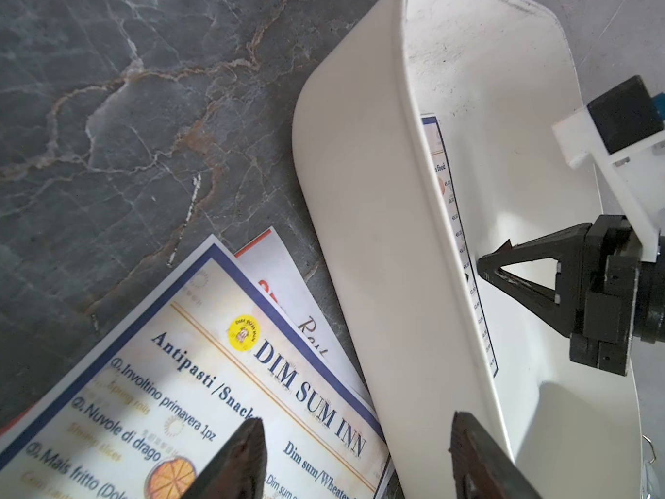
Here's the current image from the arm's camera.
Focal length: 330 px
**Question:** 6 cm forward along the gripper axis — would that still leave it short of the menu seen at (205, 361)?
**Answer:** No

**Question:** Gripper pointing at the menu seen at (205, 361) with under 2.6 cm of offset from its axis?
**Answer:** No

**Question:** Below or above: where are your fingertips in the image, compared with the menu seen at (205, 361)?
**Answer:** Below

